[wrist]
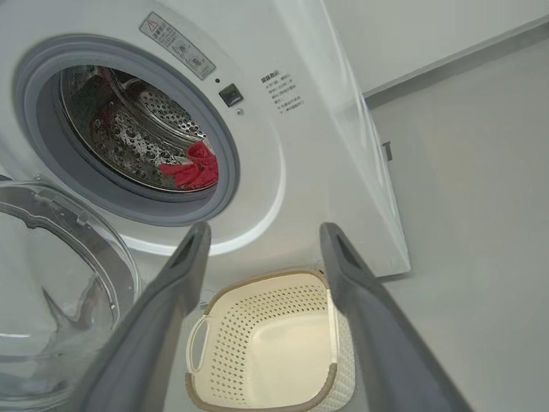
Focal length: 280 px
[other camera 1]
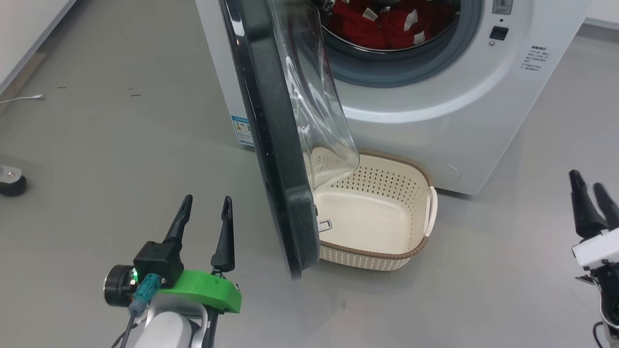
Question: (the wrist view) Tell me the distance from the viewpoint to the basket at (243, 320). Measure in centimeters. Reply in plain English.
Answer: Estimated at 61.6 centimeters.

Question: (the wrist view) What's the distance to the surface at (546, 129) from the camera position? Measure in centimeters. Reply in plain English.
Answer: Around 61.1 centimeters.

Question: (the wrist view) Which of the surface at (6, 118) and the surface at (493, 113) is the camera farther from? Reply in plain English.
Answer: The surface at (493, 113) is the more distant one.

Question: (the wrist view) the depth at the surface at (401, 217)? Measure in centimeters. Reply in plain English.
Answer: That's 65.4 centimeters.

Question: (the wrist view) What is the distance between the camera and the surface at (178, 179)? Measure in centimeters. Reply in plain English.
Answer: The surface at (178, 179) sits about 55.0 centimeters away.

